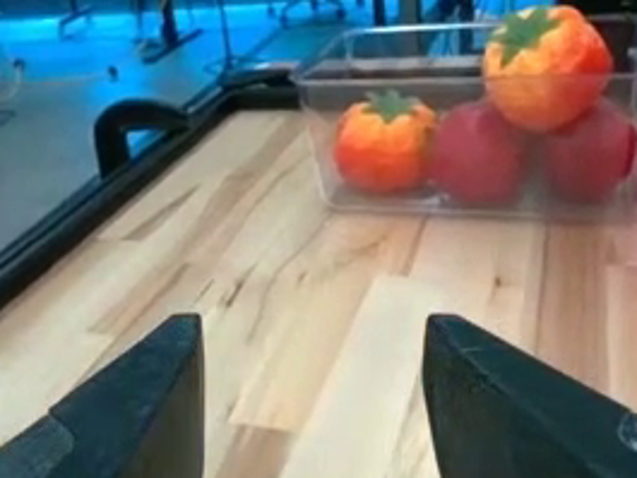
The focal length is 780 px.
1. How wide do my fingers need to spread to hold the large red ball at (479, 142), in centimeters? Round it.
Maybe 6 centimeters.
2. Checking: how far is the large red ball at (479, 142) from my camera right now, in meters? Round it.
0.50 meters.
